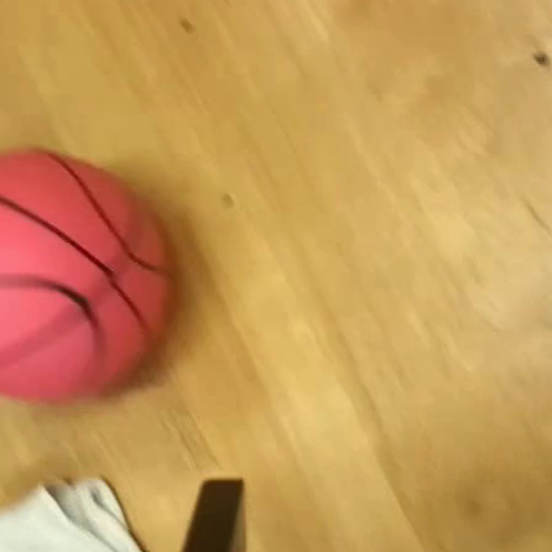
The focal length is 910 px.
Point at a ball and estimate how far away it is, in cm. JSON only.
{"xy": [37, 290], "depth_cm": 37.4}
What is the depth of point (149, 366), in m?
0.486
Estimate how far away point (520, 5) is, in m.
0.406
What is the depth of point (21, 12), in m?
0.498
